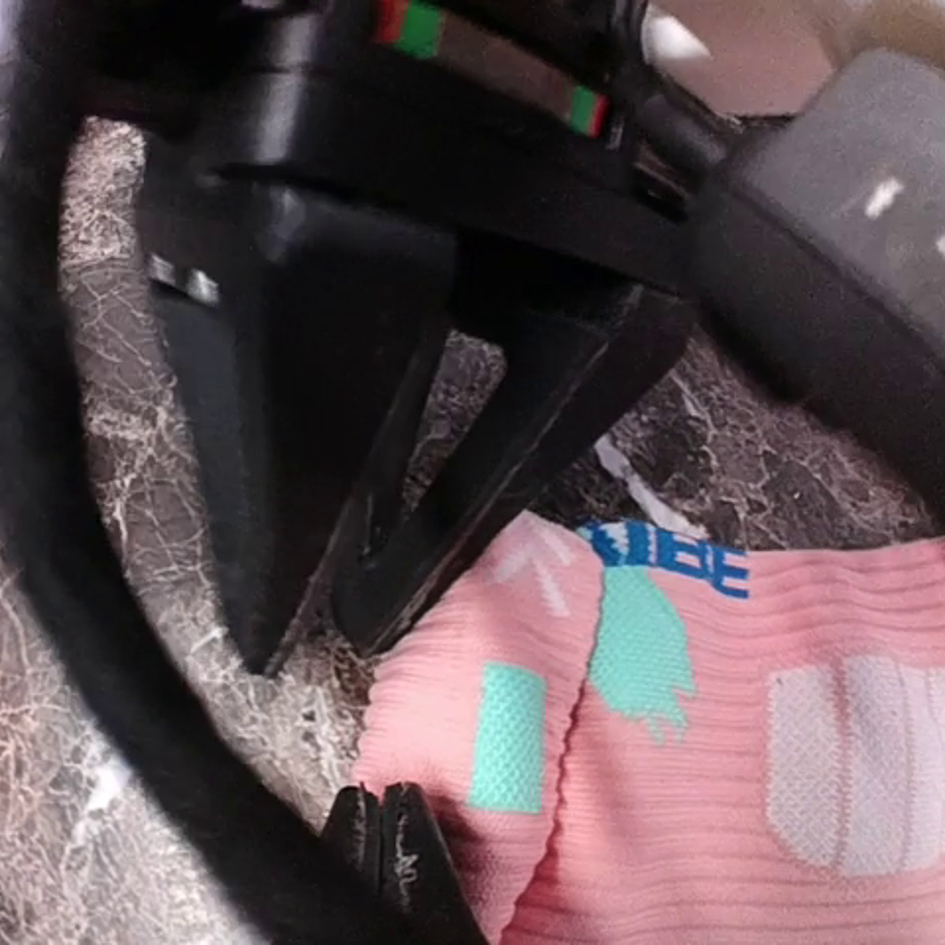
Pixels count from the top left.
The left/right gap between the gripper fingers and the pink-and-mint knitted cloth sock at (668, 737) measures 2.0 in to the right.
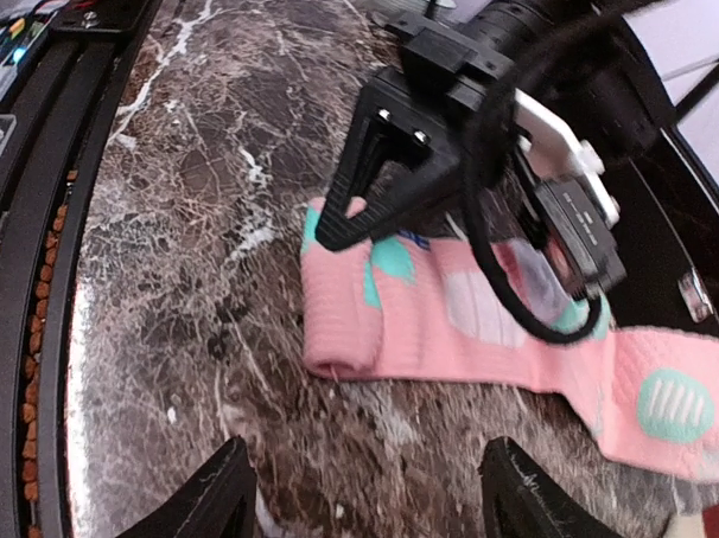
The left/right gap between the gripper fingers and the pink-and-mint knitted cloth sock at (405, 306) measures 0.6 in to the right.
